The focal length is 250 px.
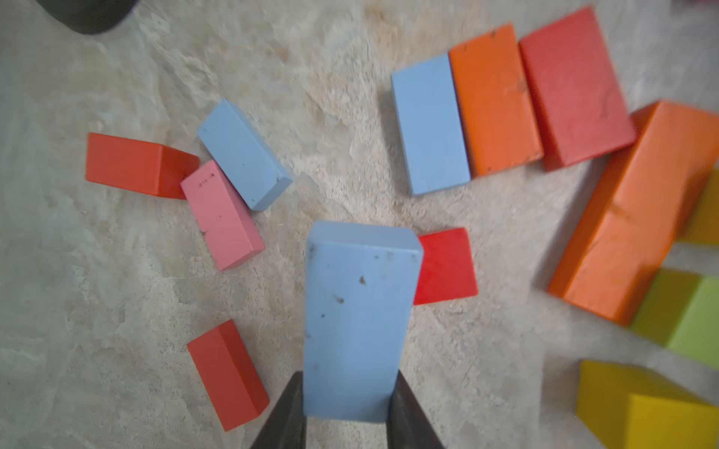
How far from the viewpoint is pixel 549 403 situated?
0.131 metres

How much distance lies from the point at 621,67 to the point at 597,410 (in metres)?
0.149

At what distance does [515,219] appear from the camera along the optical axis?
5.10 inches

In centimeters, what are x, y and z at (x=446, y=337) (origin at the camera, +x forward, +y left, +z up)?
(14.1, -5.4, -5.4)

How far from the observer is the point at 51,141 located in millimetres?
200

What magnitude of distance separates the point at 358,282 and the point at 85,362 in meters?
0.269

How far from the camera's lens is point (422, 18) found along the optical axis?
0.447ft

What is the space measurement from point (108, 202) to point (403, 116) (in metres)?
0.222

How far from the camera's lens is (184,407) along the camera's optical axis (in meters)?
0.184

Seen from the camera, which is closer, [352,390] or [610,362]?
[352,390]

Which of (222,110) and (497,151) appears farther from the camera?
(222,110)

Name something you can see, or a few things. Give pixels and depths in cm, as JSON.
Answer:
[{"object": "loose blue brick", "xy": [243, 153], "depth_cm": 14.7}, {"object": "orange brick", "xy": [497, 103], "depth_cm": 11.7}, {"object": "held blue brick", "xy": [355, 318], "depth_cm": 7.3}, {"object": "pink block", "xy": [221, 216], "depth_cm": 15.3}, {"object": "red cube", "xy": [446, 266], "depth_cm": 11.4}]

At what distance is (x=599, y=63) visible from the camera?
108mm

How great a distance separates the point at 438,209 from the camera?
0.138 m

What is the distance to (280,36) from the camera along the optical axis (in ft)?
0.502

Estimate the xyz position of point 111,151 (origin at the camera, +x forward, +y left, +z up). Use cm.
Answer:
(15.2, 14.3, 4.8)

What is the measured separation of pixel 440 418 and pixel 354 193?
131mm
